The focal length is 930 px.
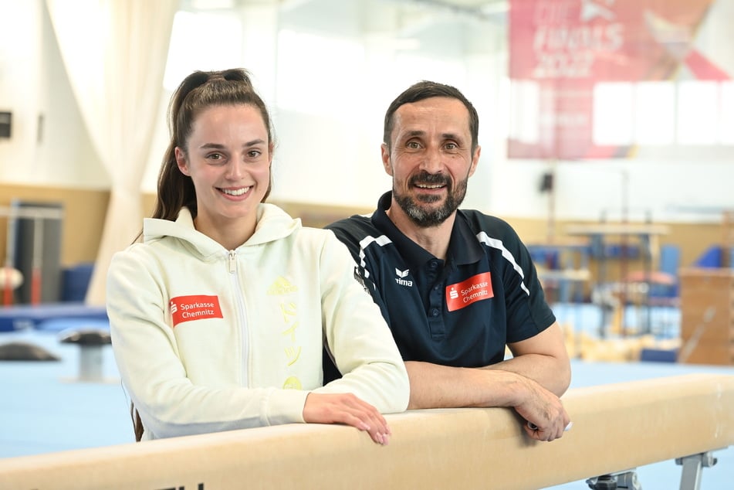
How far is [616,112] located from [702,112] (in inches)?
24.4

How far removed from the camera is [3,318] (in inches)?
311

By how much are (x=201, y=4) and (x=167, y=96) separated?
1140 mm

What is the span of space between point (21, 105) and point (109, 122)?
1724mm

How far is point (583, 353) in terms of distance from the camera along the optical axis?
7.92m

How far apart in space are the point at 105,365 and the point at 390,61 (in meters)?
7.97

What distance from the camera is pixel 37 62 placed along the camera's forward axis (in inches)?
404

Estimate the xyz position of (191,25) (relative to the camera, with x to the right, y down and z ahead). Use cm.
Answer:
(-192, -239, 1020)

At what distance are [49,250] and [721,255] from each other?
28.0ft

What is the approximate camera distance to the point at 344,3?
43.1 feet

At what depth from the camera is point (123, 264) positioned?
1677mm

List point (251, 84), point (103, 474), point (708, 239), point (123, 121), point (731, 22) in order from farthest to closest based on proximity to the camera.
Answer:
point (708, 239) > point (123, 121) > point (731, 22) > point (251, 84) > point (103, 474)

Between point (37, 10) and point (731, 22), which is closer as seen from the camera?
point (731, 22)

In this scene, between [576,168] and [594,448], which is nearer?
[594,448]

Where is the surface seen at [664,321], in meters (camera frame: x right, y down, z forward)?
(3.60, 0.93, 11.29)

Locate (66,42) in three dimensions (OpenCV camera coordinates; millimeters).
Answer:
(-2899, -1956, 9000)

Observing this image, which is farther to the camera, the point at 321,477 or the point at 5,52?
the point at 5,52

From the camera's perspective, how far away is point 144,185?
1101cm

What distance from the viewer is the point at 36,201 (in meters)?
9.87

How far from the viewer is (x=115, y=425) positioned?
437cm

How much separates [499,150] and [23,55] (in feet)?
28.6

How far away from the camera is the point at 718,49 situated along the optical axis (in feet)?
22.6

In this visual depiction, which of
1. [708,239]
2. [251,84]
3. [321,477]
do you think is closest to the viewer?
[321,477]
